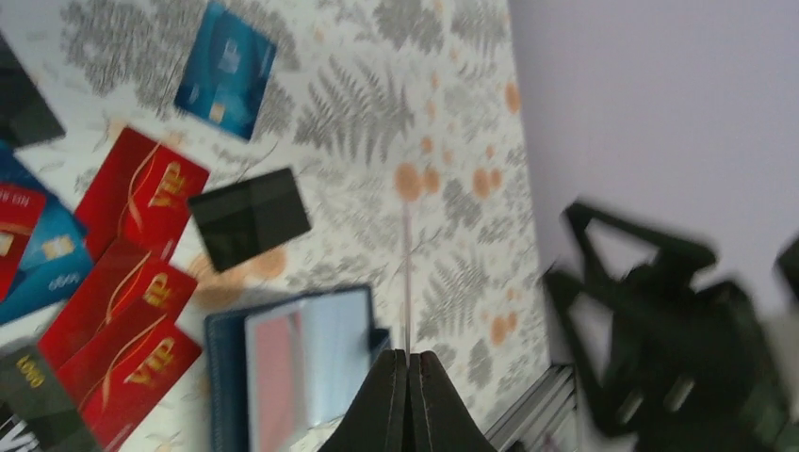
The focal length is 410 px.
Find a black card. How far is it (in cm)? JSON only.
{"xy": [251, 217], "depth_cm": 28.9}
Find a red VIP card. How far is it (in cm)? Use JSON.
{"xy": [131, 207], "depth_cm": 23.4}
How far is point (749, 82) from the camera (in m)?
0.51
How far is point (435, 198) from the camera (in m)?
0.46
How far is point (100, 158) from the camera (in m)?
0.22
